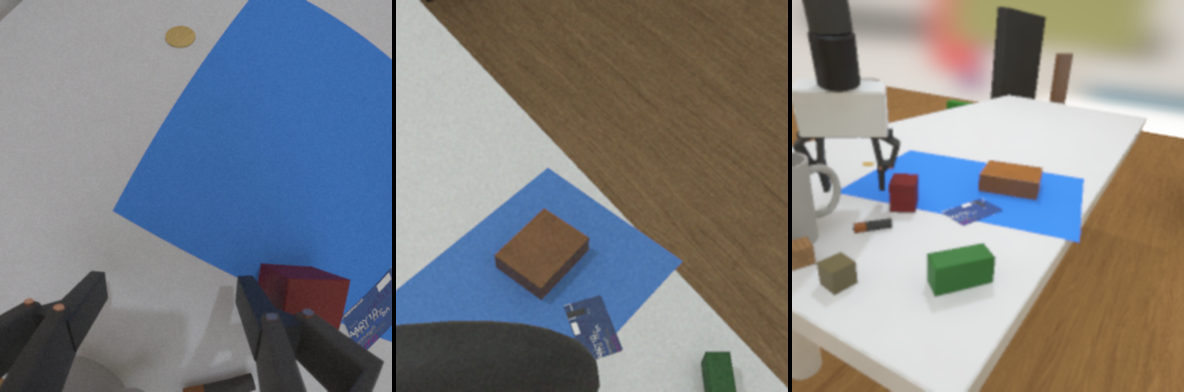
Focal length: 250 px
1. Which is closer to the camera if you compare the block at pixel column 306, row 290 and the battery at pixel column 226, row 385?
The block
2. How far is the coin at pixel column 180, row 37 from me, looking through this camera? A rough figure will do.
0.16m
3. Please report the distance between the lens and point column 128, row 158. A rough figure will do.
0.16m
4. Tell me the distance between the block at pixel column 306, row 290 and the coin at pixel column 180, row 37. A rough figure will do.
0.19m
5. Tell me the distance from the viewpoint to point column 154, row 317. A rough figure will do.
0.15m
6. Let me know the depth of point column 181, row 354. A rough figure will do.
0.14m
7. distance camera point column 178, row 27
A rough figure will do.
0.17m
